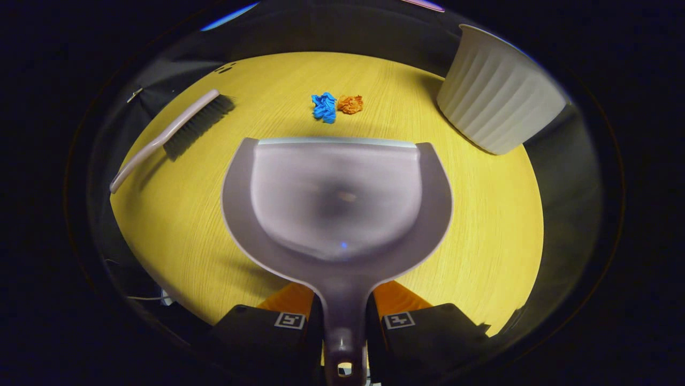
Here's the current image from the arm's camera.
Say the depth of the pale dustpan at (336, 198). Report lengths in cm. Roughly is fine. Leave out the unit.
17
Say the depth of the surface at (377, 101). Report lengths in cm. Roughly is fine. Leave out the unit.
24
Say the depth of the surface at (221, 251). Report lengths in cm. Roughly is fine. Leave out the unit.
14
